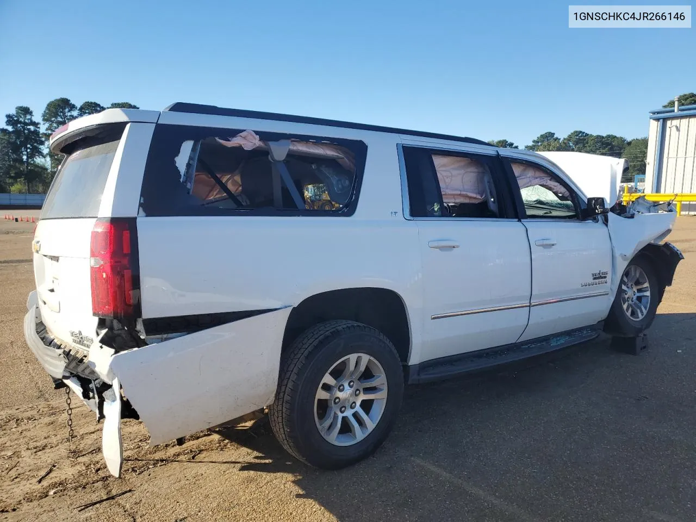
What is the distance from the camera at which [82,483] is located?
9.46 ft

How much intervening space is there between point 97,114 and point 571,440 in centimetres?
355

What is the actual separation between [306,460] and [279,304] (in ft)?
3.09

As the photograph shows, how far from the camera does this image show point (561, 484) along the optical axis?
286cm

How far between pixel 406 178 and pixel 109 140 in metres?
1.86

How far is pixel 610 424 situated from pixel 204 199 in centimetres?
324

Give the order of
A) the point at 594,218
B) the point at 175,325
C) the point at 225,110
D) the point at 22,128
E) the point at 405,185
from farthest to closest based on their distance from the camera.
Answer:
the point at 22,128 → the point at 594,218 → the point at 405,185 → the point at 225,110 → the point at 175,325

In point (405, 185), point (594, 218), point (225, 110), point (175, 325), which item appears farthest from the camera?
point (594, 218)

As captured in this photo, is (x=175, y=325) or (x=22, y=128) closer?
(x=175, y=325)

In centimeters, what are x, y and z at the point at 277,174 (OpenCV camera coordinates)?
(-44, -54, 311)

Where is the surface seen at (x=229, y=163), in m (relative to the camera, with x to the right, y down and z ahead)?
(-0.80, -0.66, 3.38)

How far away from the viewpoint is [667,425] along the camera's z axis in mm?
3594

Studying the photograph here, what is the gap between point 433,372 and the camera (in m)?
3.46

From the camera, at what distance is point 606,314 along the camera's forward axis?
4875 millimetres

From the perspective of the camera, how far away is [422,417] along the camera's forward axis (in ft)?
12.5

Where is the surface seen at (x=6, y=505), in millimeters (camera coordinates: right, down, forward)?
(-1824, 1309, 2676)

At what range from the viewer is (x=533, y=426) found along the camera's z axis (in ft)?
11.8

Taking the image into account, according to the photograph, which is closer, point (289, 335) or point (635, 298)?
point (289, 335)

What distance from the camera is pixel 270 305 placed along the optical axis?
2.68 metres

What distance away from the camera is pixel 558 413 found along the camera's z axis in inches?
150

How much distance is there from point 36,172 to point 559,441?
8386 cm

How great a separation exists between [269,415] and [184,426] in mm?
512
